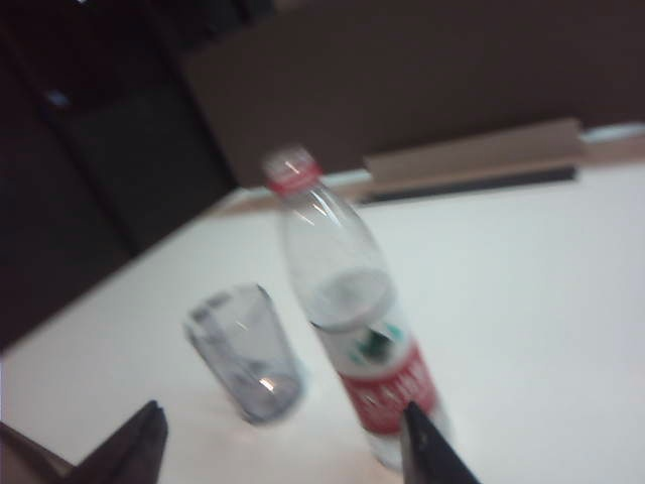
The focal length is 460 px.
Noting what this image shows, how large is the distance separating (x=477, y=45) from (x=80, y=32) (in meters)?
1.149

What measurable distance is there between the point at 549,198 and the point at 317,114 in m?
0.482

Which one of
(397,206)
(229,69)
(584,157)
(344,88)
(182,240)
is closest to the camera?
(584,157)

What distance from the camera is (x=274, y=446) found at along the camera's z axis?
40.1 cm

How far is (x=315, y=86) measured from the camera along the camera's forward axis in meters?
0.883

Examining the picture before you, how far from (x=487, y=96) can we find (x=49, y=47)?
1169mm

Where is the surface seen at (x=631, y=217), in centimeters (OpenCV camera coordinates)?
(32.7, -2.5, 49.7)

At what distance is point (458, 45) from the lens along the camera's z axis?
71.5 centimetres

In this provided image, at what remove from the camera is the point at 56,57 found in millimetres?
1260

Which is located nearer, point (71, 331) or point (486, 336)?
point (486, 336)

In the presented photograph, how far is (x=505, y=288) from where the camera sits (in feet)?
1.543

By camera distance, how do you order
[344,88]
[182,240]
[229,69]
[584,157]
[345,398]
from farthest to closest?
[182,240] > [229,69] > [344,88] > [584,157] > [345,398]

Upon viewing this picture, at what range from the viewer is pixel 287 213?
279 mm

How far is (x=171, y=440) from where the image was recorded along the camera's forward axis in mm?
462

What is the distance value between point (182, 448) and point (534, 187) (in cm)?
55.0

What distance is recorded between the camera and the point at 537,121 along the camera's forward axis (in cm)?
71.5

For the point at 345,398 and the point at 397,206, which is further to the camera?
the point at 397,206

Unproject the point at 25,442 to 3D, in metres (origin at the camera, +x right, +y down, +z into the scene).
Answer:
(-0.361, 0.240, 0.545)

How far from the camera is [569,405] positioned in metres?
0.328

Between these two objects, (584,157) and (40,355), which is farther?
(40,355)

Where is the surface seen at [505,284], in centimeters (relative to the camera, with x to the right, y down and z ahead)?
(18.4, 4.6, 47.7)

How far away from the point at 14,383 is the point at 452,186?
0.772 meters

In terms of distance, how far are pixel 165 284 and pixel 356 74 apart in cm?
52.5
